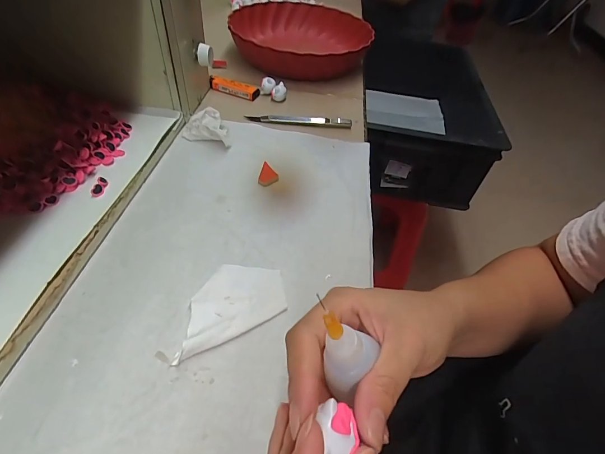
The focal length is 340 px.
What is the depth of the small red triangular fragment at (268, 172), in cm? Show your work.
Edge pixels: (265, 161), (265, 186)
True span ≈ 2.9 cm
Apparent span = 186 − 161 = 25 px
Depth = focal length × true span ÷ apparent span = 340 × 2.9 ÷ 25 = 39.4 cm
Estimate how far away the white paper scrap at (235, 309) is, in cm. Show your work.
Edge pixels: (170, 362), (287, 303)
True span ≈ 10.5 cm
Apparent span = √((287 − 170)² + (362 − 303)²) = 131 px
Depth = focal length × true span ÷ apparent span = 340 × 10.5 ÷ 131 = 27.3 cm
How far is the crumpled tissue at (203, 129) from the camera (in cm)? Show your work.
Edge pixels: (182, 130), (228, 130)
True span ≈ 5.6 cm
Apparent span = 228 − 182 = 46 px
Depth = focal length × true span ÷ apparent span = 340 × 5.6 ÷ 46 = 41.4 cm
